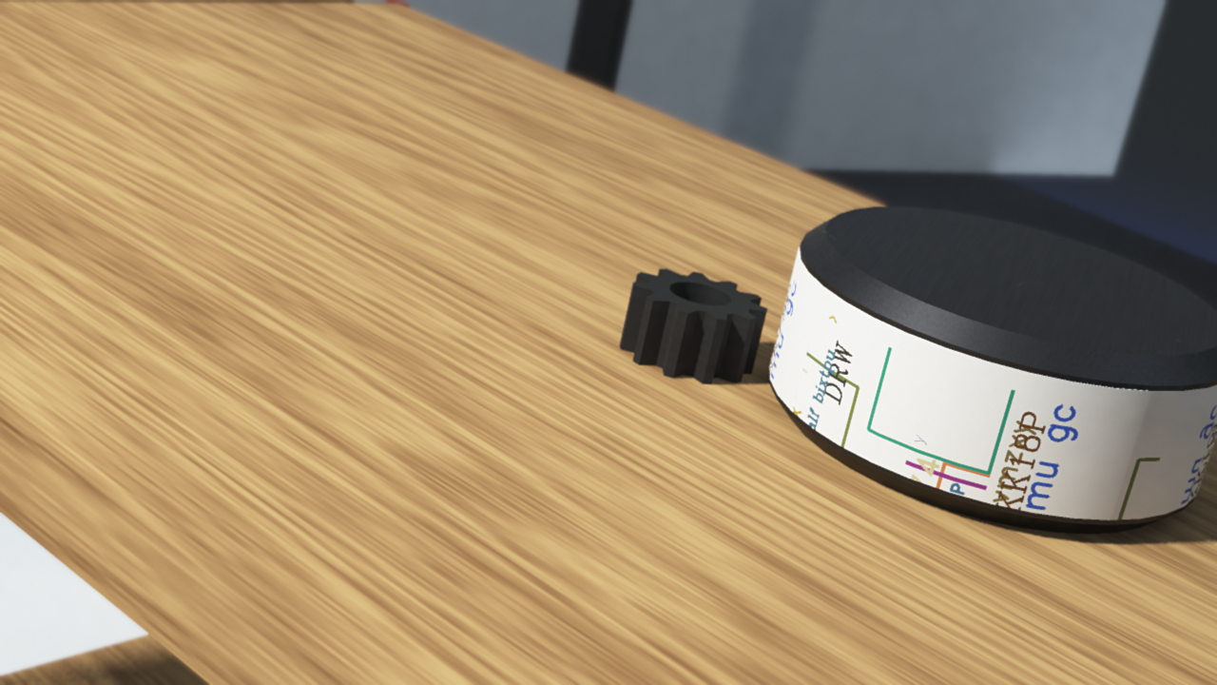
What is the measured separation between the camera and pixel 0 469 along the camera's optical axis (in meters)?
0.301

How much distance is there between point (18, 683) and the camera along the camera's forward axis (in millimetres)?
641

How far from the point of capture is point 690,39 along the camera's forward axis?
4859 millimetres

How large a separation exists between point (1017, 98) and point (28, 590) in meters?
5.139

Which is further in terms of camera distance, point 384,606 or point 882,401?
point 882,401

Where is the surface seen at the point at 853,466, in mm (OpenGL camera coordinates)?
(44, -23, -346)

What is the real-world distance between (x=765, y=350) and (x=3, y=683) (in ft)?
1.167

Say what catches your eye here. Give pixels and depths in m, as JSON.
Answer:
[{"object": "can", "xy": [998, 369], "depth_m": 0.325}]

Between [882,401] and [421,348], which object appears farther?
[421,348]

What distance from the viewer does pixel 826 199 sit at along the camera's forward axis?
525 mm

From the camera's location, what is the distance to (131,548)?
27.8 centimetres

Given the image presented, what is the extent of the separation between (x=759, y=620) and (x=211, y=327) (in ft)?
0.405

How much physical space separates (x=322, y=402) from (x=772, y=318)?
12.6 centimetres

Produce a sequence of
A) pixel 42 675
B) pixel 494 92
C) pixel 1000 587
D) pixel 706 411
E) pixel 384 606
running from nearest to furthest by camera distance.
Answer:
pixel 384 606 → pixel 1000 587 → pixel 706 411 → pixel 494 92 → pixel 42 675

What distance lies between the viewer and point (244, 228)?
1.328 feet

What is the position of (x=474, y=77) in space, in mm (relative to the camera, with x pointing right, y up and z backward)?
(-41, 80, -577)

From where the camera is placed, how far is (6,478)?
300mm

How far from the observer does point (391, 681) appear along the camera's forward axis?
0.249 m
